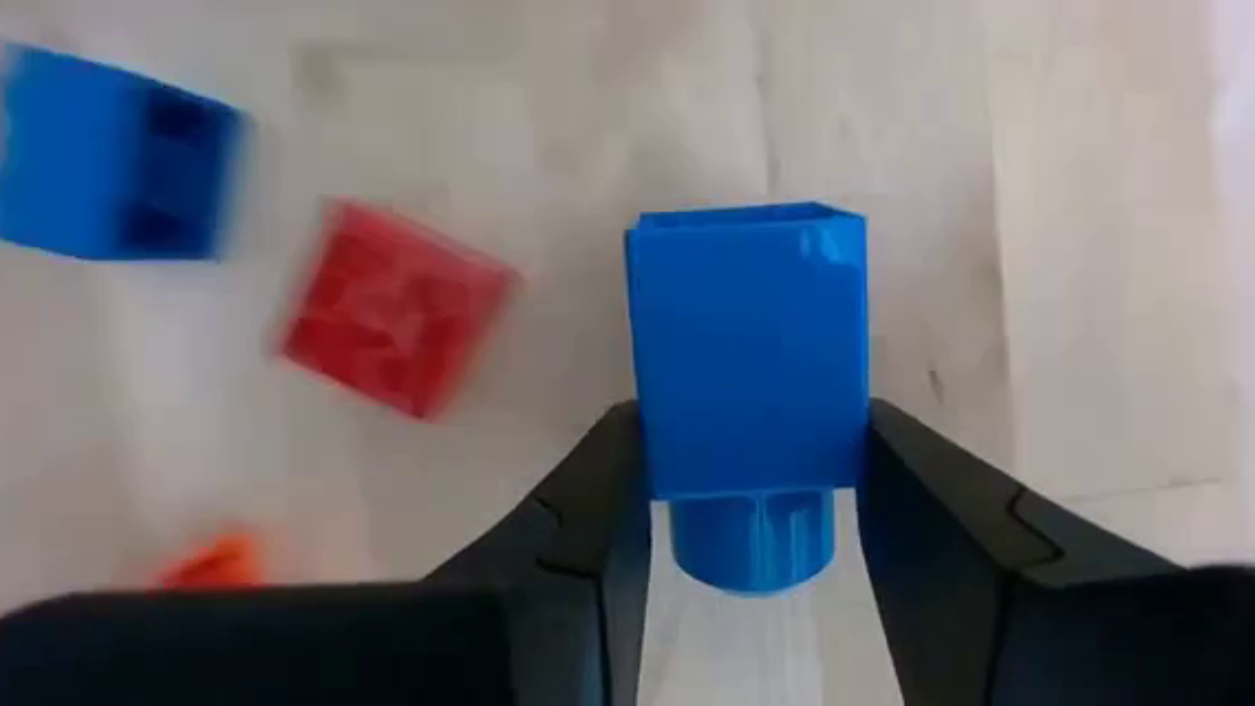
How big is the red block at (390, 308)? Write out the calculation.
Physical size: about 3.1 cm
Edge pixels: (314, 273), (474, 347)
Size in pixels = sqrt((474 - 314)^2 + (347 - 273)^2) = 176 px
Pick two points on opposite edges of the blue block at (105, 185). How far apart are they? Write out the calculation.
Physical size: about 3.1 cm
Edge pixels: (91, 257), (128, 73)
Size in pixels = sqrt((128 - 91)^2 + (257 - 73)^2) = 188 px
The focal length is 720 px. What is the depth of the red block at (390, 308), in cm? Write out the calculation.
Depth = focal length * physical size / size in pixels = 720 * 3.1 / 176 = 12.7 cm
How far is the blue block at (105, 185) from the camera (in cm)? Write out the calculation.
Depth = focal length * physical size / size in pixels = 720 * 3.1 / 188 = 11.9 cm
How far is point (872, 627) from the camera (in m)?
0.156
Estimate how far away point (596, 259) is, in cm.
14.8
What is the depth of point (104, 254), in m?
0.118
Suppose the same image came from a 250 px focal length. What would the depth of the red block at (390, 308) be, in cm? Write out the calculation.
Depth = focal length * physical size / size in pixels = 250 * 3.1 / 176 = 4.4 cm
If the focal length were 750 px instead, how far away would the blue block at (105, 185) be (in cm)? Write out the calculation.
Depth = focal length * physical size / size in pixels = 750 * 3.1 / 188 = 12.4 cm
